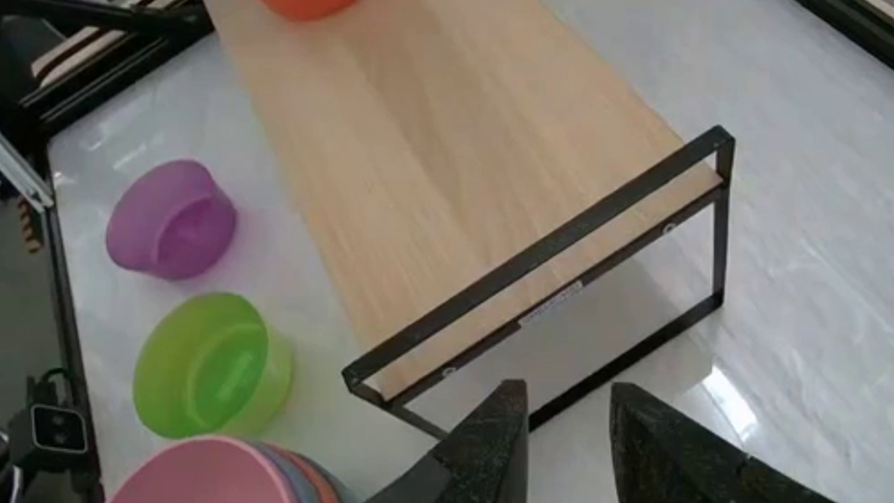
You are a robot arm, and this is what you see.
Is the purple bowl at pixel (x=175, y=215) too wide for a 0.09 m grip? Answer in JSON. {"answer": true}
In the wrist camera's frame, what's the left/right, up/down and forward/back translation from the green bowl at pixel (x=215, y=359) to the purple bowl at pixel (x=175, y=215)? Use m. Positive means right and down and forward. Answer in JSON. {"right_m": -0.085, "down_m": -0.138, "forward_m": 0.082}
